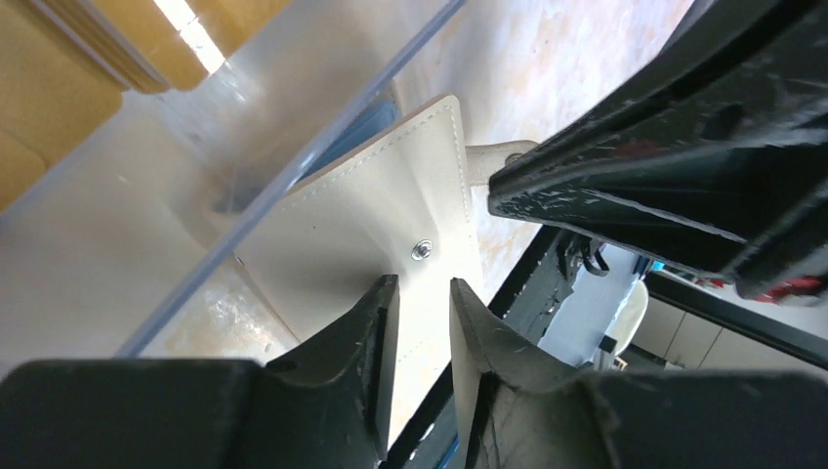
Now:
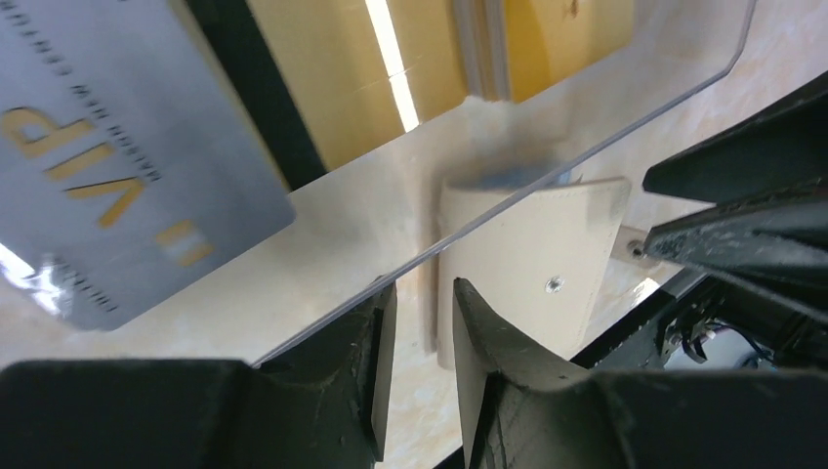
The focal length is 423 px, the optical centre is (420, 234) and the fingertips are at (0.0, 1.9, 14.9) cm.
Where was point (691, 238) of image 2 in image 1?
[524, 199]
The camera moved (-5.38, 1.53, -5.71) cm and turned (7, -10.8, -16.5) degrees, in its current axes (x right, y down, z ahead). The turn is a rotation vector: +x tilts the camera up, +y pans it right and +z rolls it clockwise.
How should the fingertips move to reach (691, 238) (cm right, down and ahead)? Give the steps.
Same point in image 1: (524, 199)
Lens distortion: small
With the camera's turn undone = (524, 199) rotated by (-7, 10.8, 16.5) degrees = (612, 295)
Shift in x = 612 - 691 = -79 px
Pixels from centre = 612 - 420 = 192 px
Depth = (focal length * move right - pixels from centre * move ahead) / shift = (423 * (-5.38) - 192 * (-5.71)) / (-79) = (-2275.74 - (-1096.32)) / (-79) = -1179.42 / (-79) = 14.9 cm
Right of the camera: about 9.7 cm
Down from the camera: about 0.2 cm
From the fingertips = (right, down, depth) - fingertips = (9.7, 0.2, 14.9) - (0.0, 1.9, 14.9) = (9.7, -1.7, 0.0) cm
Is that point where the fingertips would close? no
